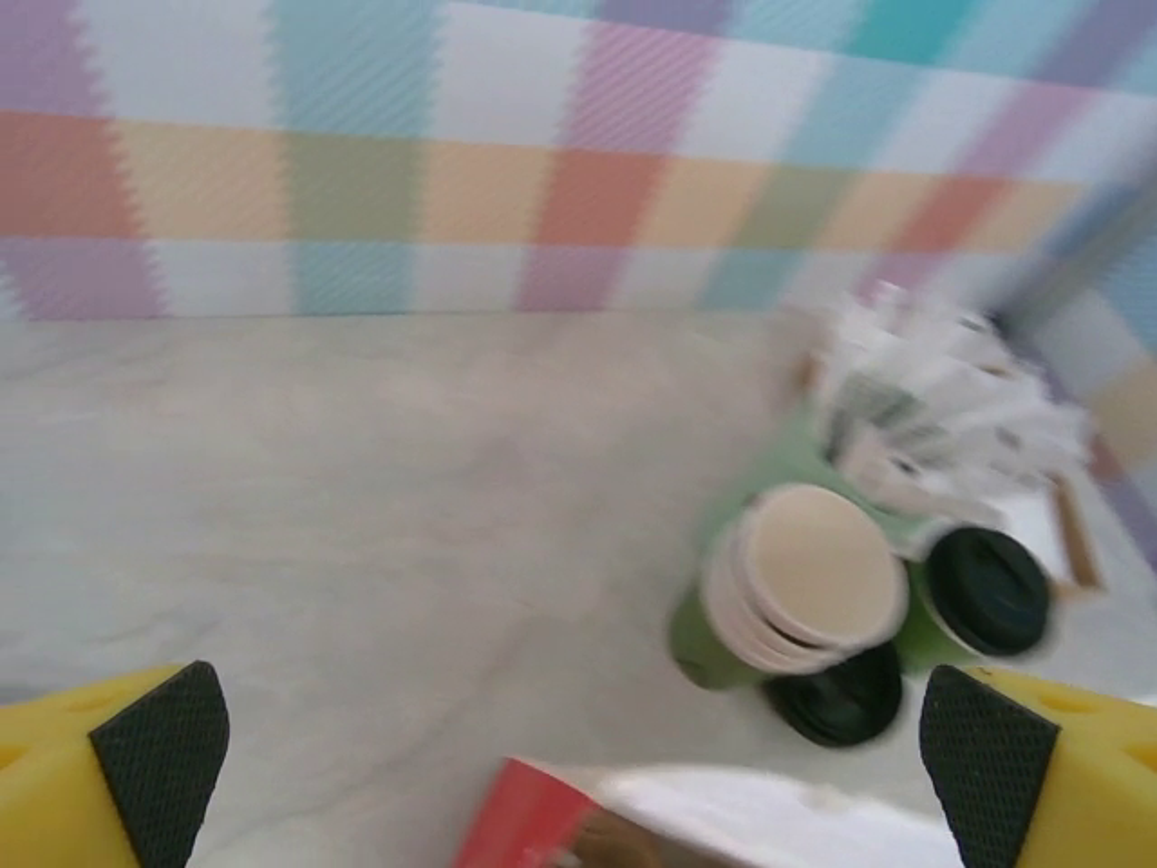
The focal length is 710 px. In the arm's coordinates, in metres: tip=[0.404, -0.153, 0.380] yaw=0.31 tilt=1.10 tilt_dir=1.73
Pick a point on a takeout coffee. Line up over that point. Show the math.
Takeout coffee: at (986, 594)
Where the gripper would land: below the picture
Error right in the picture ≈ 0.328 m
Error up in the picture ≈ 0.144 m
Picture right, in the arm's axes = (cos(yaw), sin(yaw)) = (cos(0.31), sin(0.31)) = (0.952, 0.305)
Picture up, in the arm's axes = (-sin(yaw), cos(yaw)) = (-0.305, 0.952)
Move = error right · picture right + error up · picture up = 0.328 · (0.952, 0.305) + 0.144 · (-0.305, 0.952) = (0.268, 0.237) m
Target = tip + move = (0.404, -0.153) + (0.268, 0.237) = (0.672, 0.084) m
Distance to move = √(0.268² + 0.237²) = 0.358 m
Lined up to begin with (within 0.02 m)? 0.358 ≥ 0.02, so no
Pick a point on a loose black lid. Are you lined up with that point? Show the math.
Loose black lid: at (841, 697)
Where the gripper would land: below the picture
Error right in the picture ≈ 0.284 m
Error up in the picture ≈ 0.107 m
Picture right, in the arm's axes = (cos(yaw), sin(yaw)) = (cos(0.31), sin(0.31)) = (0.952, 0.305)
Picture up, in the arm's axes = (-sin(yaw), cos(yaw)) = (-0.305, 0.952)
Move = error right · picture right + error up · picture up = 0.284 · (0.952, 0.305) + 0.107 · (-0.305, 0.952) = (0.238, 0.188) m
Target = tip + move = (0.404, -0.153) + (0.238, 0.188) = (0.642, 0.035) m
Distance to move = √(0.238² + 0.188²) = 0.303 m
Lined up (within 0.02 m)? 0.303 ≥ 0.02, so no
